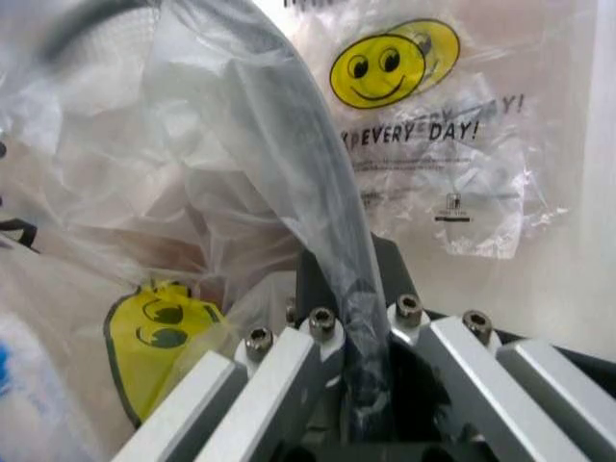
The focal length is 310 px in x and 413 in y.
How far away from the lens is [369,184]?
39.9 centimetres

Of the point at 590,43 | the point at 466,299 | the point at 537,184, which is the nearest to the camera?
the point at 590,43

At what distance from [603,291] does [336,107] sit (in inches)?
13.44

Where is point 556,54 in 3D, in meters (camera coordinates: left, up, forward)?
(-0.225, 0.120, 0.275)

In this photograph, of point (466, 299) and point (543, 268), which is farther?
point (466, 299)

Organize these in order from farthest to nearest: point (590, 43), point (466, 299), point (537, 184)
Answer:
1. point (466, 299)
2. point (537, 184)
3. point (590, 43)

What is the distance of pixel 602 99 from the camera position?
0.28 meters

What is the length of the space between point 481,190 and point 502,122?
0.06 m

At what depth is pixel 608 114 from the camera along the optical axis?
0.935 ft

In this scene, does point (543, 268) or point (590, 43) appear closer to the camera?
point (590, 43)

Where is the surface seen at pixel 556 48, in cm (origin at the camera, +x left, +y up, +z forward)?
(-22.3, 12.3, 27.4)

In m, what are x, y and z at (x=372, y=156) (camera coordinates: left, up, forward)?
(-0.083, 0.072, 0.386)

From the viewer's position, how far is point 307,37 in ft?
1.21

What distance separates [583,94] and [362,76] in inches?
8.15

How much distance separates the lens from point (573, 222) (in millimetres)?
332

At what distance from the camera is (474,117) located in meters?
0.33

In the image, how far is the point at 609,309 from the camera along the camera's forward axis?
35.0 cm

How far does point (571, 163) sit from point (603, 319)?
161mm

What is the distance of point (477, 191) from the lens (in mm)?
342

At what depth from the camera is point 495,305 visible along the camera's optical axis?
0.43 m

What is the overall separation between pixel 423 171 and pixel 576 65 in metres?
0.15

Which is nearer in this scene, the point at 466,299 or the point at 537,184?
the point at 537,184

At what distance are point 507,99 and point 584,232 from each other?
0.467 feet
